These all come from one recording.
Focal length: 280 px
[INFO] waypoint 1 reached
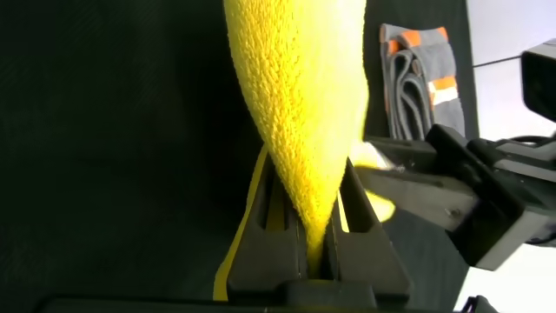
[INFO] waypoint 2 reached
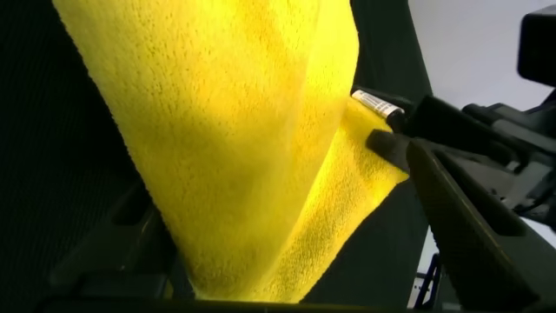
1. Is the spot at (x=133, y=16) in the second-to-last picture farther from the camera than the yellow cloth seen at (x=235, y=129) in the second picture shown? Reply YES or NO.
YES
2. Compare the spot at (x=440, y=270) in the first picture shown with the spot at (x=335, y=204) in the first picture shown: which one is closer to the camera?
The spot at (x=335, y=204) in the first picture shown
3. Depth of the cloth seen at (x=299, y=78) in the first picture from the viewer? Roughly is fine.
About 3 inches
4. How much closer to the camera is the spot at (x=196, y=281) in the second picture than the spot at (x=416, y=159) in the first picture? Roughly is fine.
5 inches
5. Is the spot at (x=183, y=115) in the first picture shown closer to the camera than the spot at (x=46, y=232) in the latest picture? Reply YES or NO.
NO
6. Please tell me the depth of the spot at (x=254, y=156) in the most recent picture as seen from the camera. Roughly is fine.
About 3 inches
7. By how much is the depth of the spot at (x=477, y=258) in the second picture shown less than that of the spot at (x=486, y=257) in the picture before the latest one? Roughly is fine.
4 inches
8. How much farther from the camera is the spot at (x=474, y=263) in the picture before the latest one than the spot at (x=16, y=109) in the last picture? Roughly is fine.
2 inches
